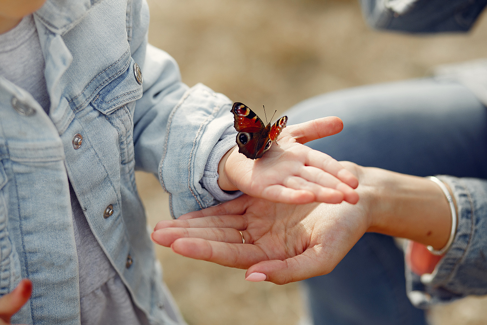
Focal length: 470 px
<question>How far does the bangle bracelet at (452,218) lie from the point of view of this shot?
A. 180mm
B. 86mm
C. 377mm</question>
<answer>C</answer>
